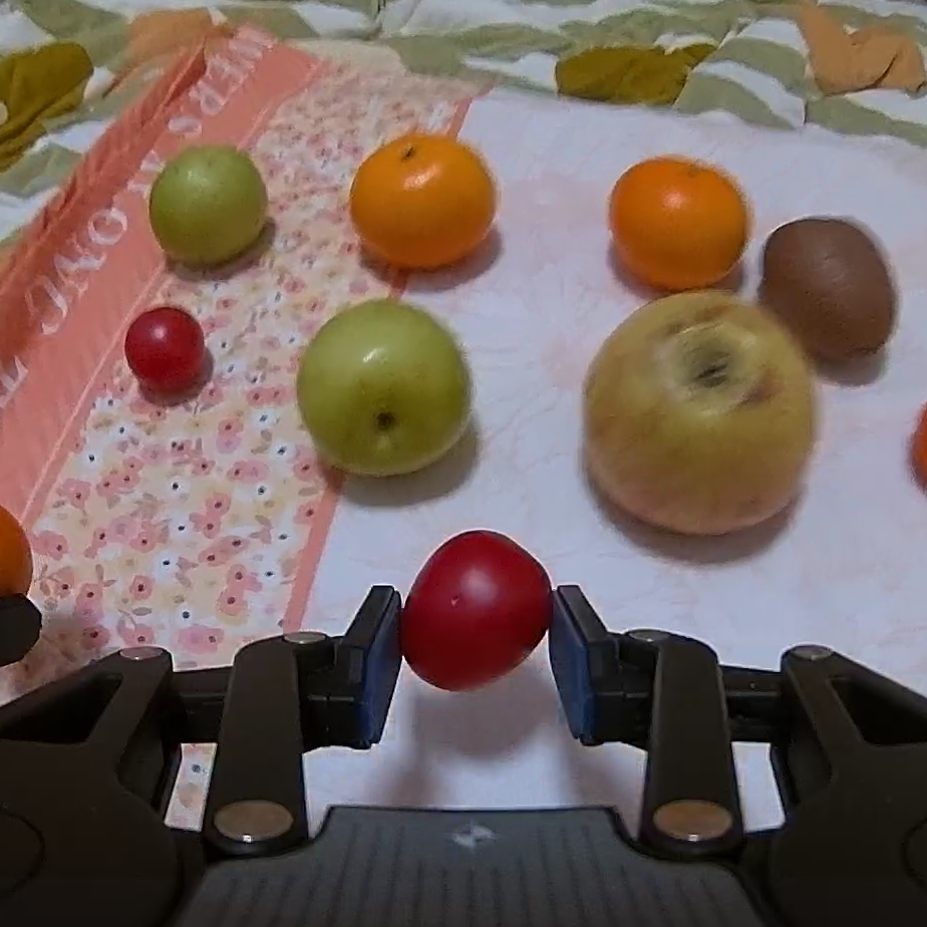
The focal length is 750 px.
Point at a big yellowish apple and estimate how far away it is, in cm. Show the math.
Pixel: (696, 391)
Endpoints: (700, 291), (700, 534)
Size in the image = 534 − 291 = 243 px
Real size ≈ 6.8 cm
Distance = focal length × real size ÷ size in the image = 750 × 6.8 ÷ 243 = 21.0 cm
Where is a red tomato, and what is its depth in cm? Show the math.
Pixel: (479, 604)
Endpoints: (422, 677), (524, 550)
Size in the image = √((524 − 422)² + (677 − 550)²) = 163 px
Real size ≈ 3.1 cm
Distance = focal length × real size ÷ size in the image = 750 × 3.1 ÷ 163 = 14.3 cm
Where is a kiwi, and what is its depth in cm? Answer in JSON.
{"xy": [824, 273], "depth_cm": 24.7}
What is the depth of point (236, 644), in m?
0.208
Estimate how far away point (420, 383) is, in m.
0.213
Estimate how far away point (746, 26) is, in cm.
77.3
